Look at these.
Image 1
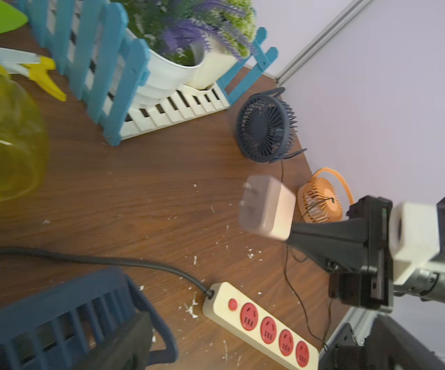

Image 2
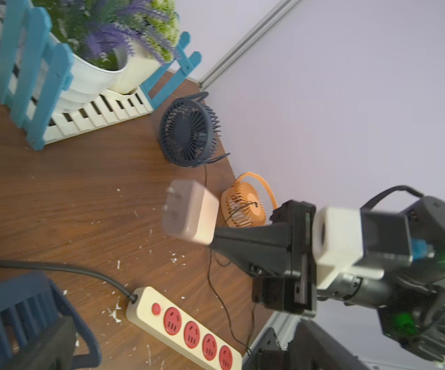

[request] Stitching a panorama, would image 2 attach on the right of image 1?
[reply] Yes.
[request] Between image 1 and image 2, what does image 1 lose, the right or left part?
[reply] Right.
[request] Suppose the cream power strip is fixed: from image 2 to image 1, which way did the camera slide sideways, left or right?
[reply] Left.
